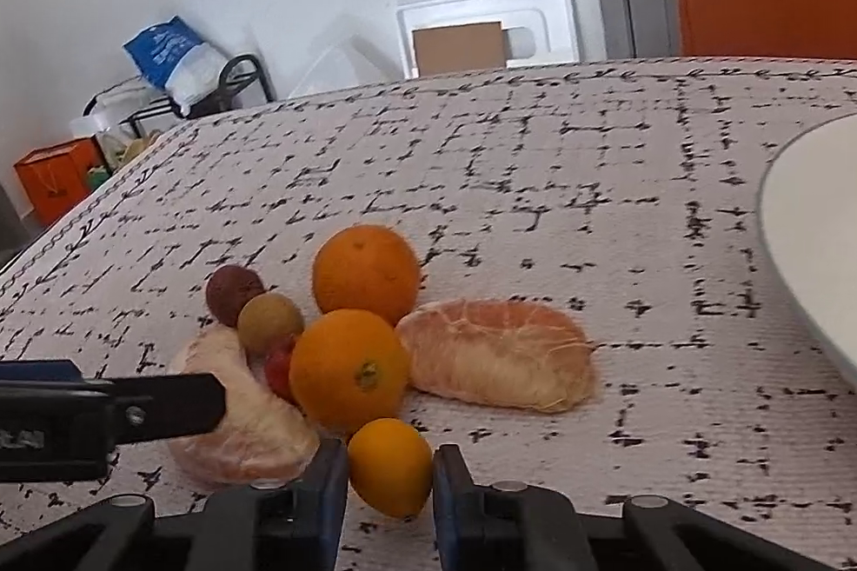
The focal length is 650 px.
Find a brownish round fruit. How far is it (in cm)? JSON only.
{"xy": [234, 286], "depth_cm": 25.8}
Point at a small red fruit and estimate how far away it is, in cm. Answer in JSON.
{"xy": [277, 364], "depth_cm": 22.0}
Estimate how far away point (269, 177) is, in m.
0.390
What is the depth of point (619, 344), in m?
0.208
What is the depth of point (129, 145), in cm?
198.5
